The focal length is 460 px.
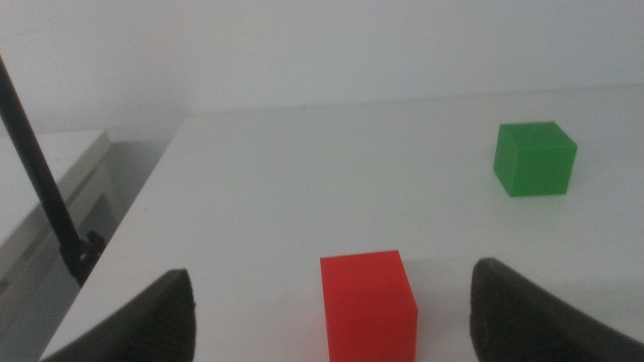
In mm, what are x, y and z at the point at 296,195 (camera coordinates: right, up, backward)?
(-25, -14, -456)

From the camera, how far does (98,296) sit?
14.11 inches

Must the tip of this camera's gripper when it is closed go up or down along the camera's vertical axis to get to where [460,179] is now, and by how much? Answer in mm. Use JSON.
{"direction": "up", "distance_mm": 33}

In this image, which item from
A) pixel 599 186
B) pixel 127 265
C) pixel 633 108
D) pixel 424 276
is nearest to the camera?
pixel 424 276

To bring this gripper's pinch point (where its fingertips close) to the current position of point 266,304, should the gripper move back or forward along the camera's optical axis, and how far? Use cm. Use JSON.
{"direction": "forward", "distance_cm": 21.3}

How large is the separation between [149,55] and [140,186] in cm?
20.4

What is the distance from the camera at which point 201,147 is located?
57.5cm

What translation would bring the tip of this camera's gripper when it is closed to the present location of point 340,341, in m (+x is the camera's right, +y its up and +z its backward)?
(0.007, -0.061, -0.143)

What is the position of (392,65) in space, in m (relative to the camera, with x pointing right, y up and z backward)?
(0.094, 0.153, -0.603)

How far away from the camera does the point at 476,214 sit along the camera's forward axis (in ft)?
1.333

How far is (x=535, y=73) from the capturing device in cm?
60.3

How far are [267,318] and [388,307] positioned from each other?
104 millimetres

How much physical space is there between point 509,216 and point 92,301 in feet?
1.150

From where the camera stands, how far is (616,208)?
1.307 feet

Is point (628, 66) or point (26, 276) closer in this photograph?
point (26, 276)

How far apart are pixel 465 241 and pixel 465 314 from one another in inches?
3.16

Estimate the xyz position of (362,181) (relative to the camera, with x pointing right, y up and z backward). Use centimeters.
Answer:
(4.3, 0.0, -47.0)

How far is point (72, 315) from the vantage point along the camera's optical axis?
343 millimetres

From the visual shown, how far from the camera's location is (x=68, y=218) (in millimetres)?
445

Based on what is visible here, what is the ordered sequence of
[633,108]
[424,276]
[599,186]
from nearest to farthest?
[424,276]
[599,186]
[633,108]

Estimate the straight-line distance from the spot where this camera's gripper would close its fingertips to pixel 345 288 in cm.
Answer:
15.1

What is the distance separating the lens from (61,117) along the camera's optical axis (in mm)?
644

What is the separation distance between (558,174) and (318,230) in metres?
0.223

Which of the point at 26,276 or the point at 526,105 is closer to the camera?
the point at 26,276

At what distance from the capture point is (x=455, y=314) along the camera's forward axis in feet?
1.020

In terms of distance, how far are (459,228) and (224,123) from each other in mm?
374
